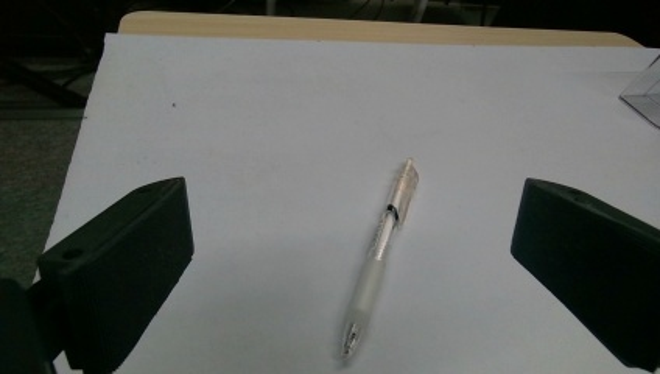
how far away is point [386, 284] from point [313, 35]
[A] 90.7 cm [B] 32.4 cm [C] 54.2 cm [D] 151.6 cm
[B] 32.4 cm
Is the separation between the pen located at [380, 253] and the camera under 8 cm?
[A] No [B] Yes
[A] No
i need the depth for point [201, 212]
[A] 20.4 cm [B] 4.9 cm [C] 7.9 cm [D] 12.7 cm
[A] 20.4 cm
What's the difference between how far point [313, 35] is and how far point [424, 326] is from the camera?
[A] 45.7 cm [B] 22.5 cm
[B] 22.5 cm
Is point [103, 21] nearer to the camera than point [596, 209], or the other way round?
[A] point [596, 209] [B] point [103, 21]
[A] point [596, 209]
